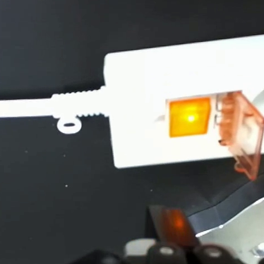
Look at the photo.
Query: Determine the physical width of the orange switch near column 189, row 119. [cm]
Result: 2.0 centimetres or so.
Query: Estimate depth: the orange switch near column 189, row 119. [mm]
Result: Around 202 millimetres.
